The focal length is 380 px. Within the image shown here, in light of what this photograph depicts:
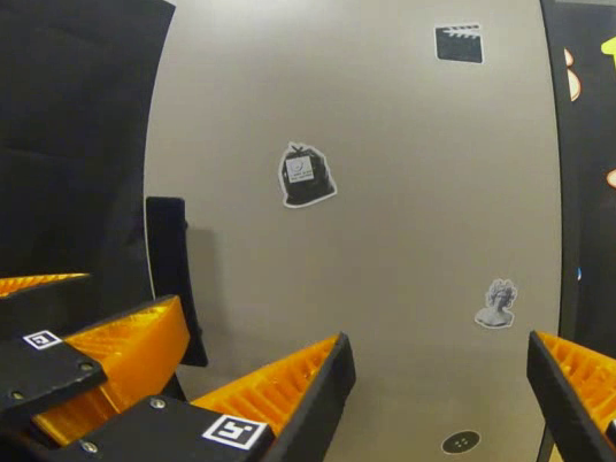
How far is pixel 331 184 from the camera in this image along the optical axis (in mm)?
238

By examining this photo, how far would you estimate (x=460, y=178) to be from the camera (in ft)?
0.799

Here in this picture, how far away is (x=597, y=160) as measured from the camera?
69.1cm

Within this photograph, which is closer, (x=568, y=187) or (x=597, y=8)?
(x=568, y=187)

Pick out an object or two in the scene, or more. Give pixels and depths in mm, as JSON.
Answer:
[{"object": "tall pale-grey cabinet door", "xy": [354, 212], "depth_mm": 241}]

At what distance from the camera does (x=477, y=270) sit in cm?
24.9

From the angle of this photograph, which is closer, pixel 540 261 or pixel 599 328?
pixel 540 261

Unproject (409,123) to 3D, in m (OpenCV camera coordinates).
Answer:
(0.069, -0.085, 0.239)

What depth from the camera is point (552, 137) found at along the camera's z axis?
0.243m

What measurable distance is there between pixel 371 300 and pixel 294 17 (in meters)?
0.233

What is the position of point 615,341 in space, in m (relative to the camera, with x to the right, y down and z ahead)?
(0.681, 0.348, 0.617)

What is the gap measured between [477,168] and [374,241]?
0.324 ft

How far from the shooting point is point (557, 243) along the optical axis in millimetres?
249

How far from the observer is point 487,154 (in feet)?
0.797

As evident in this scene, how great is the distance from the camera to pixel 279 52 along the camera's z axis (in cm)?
22.9

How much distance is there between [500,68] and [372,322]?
0.246 m

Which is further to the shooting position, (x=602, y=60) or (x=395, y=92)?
(x=602, y=60)

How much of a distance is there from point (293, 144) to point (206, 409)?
0.613 ft
